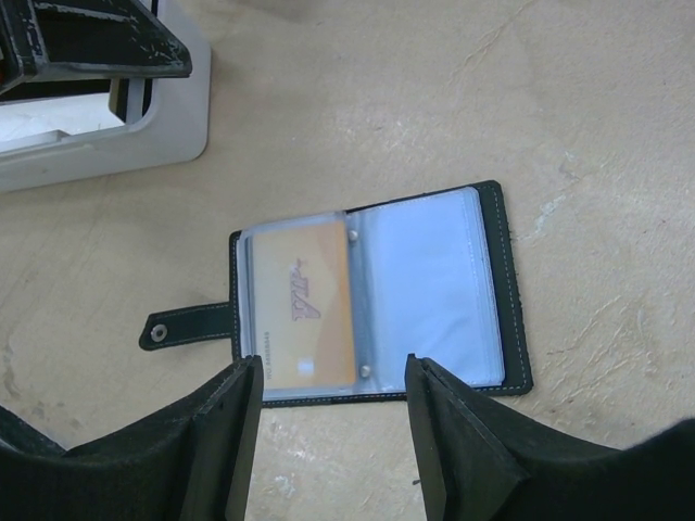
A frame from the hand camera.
If you average the pixel positions of the strap at (184, 326) and the orange-yellow credit card at (302, 292), is the result to the left or right of the strap at (184, 326)?
right

Scanning the photo from right to left, which object comes up first: the strap at (184, 326) or the orange-yellow credit card at (302, 292)?
the orange-yellow credit card

